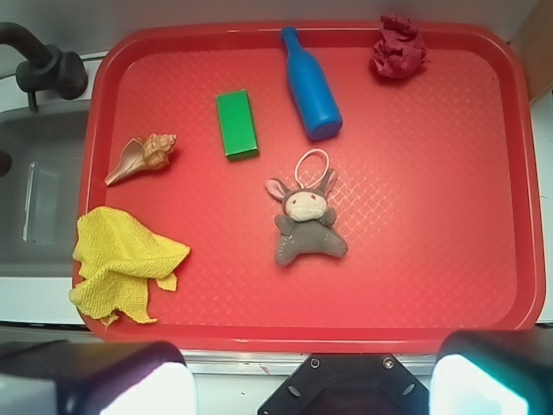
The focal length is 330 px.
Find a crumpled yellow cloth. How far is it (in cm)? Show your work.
Pixel: (122, 261)
Edges: (93, 319), (143, 225)
Size in pixels = √((143 - 93)² + (319 - 225)²) = 106 px
True size ≈ 9.3 cm
Depth = focal length × true size / size in pixels = 330 × 9.3 / 106 = 29.0 cm
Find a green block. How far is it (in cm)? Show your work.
Pixel: (236, 124)
Edges: (231, 92), (243, 159)
Size in pixels = √((243 - 231)² + (159 - 92)²) = 68 px
True size ≈ 6.3 cm
Depth = focal length × true size / size in pixels = 330 × 6.3 / 68 = 30.6 cm
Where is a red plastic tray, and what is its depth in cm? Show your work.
Pixel: (448, 249)
Edges: (81, 187), (537, 187)
Size in pixels = 537 - 81 = 456 px
True size ≈ 42.4 cm
Depth = focal length × true size / size in pixels = 330 × 42.4 / 456 = 30.7 cm
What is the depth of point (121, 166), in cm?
30.1
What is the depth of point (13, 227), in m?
0.326
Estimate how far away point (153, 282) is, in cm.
29.9
